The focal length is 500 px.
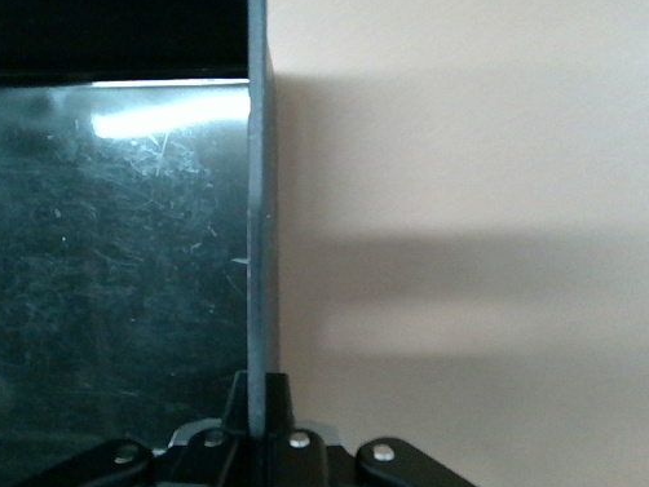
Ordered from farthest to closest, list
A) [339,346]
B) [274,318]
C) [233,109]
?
[339,346], [233,109], [274,318]

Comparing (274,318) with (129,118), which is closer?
(274,318)

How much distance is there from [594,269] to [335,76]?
5.59 inches

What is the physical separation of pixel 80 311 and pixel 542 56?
23.1 cm

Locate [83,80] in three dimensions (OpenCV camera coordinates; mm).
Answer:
(-104, -70, 207)

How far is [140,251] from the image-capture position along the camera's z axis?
0.217m

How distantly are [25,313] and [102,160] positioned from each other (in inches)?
3.09

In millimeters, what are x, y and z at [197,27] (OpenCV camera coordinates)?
(-42, -72, 161)

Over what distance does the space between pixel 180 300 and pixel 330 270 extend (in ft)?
0.223

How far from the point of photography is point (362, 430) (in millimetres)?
236

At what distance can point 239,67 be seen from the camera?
0.667 ft

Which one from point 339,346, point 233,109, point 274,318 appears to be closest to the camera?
point 274,318

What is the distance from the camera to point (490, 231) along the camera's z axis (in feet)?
0.734

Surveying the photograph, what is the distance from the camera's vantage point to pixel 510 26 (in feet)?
0.694

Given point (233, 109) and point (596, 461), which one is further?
point (596, 461)

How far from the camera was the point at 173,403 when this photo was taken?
8.89 inches

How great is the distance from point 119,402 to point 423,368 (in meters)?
0.139

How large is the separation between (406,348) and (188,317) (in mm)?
99

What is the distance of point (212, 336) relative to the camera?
223mm

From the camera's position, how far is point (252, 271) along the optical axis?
11.9 centimetres

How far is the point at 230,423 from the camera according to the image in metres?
0.128

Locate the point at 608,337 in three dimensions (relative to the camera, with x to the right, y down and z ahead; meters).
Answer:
(0.127, 0.042, 0.231)
